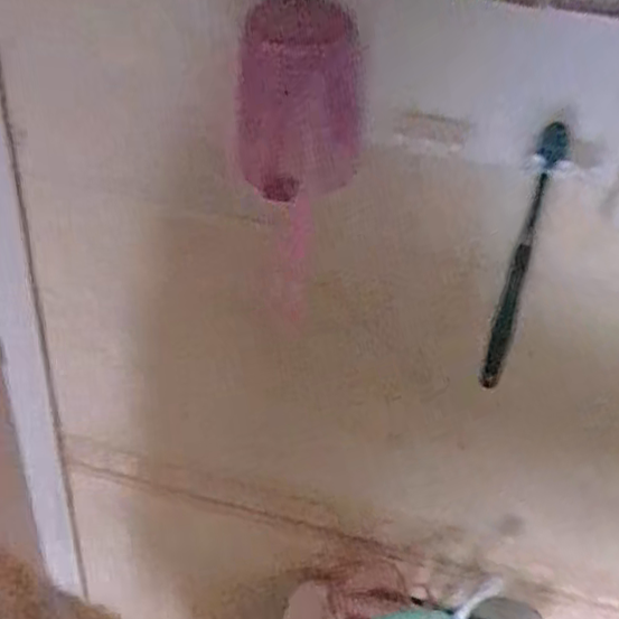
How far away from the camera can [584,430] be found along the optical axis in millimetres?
619

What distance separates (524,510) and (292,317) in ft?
0.938

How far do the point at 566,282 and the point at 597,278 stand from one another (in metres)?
0.021

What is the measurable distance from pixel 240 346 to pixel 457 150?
0.325 metres

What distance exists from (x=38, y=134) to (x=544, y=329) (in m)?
0.426

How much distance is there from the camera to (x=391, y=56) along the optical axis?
40.2cm

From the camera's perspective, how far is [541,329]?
57.6 centimetres

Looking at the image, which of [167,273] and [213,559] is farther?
[213,559]

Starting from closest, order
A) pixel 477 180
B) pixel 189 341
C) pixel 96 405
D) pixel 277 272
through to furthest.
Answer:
pixel 477 180
pixel 277 272
pixel 189 341
pixel 96 405

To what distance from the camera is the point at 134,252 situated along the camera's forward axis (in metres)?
0.638

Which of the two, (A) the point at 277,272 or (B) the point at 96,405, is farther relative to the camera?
(B) the point at 96,405

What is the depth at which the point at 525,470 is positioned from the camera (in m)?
0.669

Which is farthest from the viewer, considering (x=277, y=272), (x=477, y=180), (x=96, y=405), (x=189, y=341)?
(x=96, y=405)

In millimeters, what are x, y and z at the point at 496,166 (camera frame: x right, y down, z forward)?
(124, -95, 474)

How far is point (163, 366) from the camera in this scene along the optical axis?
0.738 meters

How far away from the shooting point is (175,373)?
74.0 cm

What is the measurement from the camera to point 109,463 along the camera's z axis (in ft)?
2.678

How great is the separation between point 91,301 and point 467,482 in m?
0.409

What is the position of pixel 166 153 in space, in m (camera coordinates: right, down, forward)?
(-0.098, -0.107, 0.492)

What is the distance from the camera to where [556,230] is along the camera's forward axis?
47.8cm

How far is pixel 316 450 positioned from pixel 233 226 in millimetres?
284

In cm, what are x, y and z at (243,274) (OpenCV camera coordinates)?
(-5.7, -3.0, 61.3)

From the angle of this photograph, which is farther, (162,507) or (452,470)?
(162,507)
